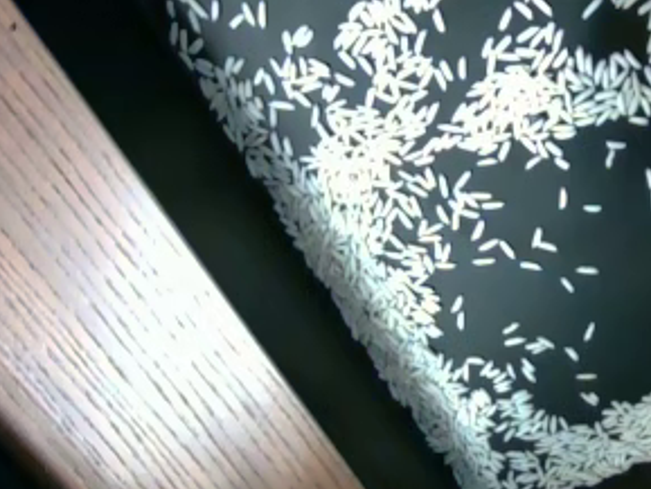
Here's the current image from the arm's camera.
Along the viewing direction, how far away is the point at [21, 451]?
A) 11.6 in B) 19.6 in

A

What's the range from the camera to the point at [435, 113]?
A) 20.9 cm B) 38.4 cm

A

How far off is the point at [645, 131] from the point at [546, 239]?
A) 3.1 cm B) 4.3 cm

B

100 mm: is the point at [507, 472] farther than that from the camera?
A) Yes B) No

A

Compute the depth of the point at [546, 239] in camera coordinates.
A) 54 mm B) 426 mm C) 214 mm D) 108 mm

C

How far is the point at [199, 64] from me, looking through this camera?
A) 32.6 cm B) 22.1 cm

B

